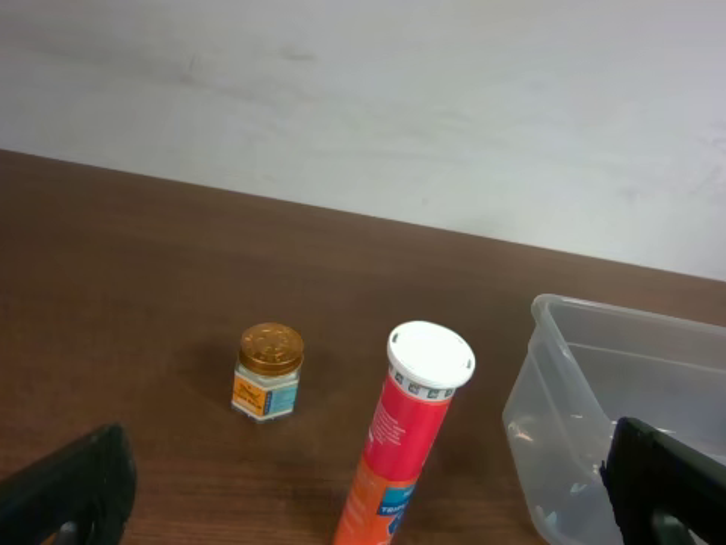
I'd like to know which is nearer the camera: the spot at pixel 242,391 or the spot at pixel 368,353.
spot at pixel 242,391

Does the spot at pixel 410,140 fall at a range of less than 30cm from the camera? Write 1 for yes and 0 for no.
0

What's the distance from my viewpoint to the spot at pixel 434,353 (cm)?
18.1

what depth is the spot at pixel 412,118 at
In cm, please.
58.0

